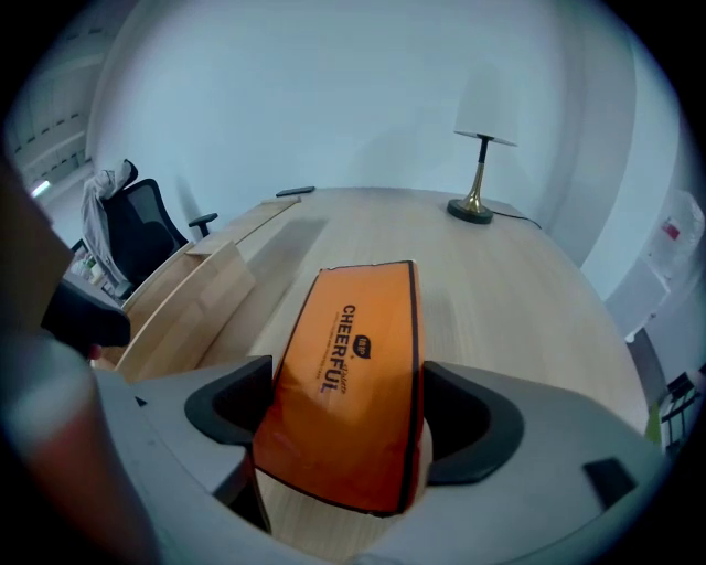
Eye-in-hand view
Taking point [273, 337] as the closer one, how much farther is point [459, 242]? Round it. -> 13 cm
Camera distance of point [363, 324]? Round it. -> 10 cm
i need the depth for the tissue pack seen at [353, 364]
Round it. -> 9 cm
does point [466, 280] exceed 12 cm in distance from the camera
Yes or no? -> yes
Give me the depth of point [267, 256]. Round it. -> 29 cm
